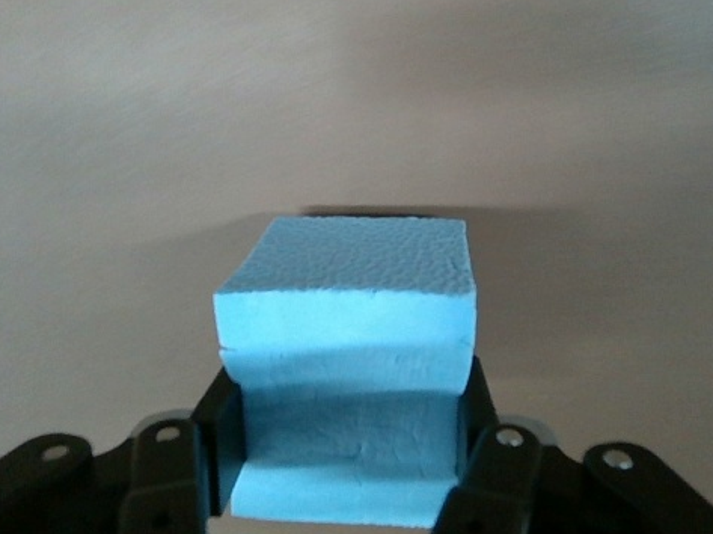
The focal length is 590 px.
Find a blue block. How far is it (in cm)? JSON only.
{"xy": [347, 314], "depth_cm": 12.6}
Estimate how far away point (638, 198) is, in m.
0.189
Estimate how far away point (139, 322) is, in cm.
20.6
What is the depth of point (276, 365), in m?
0.130
